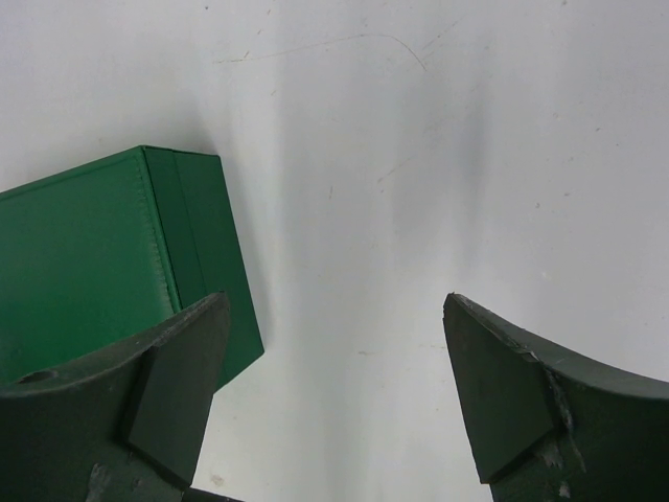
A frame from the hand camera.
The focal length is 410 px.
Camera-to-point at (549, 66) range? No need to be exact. 25 centimetres.
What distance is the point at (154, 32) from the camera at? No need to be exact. 33 centimetres.
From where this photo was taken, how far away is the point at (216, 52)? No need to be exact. 32 centimetres.
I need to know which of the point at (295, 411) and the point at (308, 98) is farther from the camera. The point at (295, 411).
